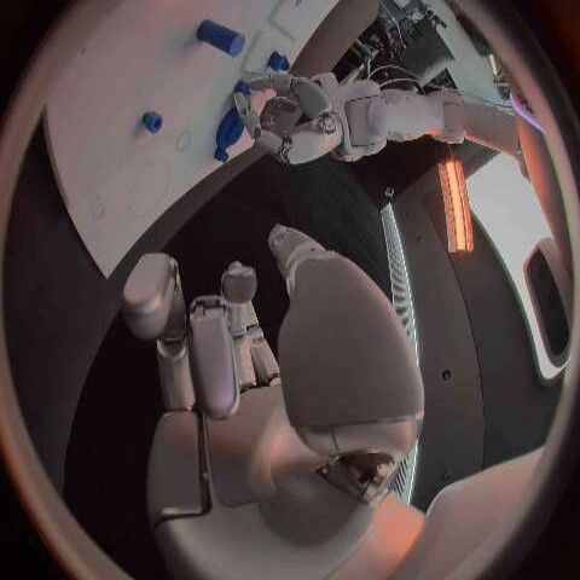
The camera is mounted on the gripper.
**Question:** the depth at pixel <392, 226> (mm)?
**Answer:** Its depth is about 2570 mm.

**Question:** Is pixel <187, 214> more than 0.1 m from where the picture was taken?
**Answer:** Yes

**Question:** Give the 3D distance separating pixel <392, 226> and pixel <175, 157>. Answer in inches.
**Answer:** ~131.0 in

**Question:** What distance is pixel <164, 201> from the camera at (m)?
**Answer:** 0.183 m from the camera.

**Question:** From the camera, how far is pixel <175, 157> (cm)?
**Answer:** I'd say 15.0 cm.

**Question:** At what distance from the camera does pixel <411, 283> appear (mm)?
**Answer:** I'd estimate 1846 mm.

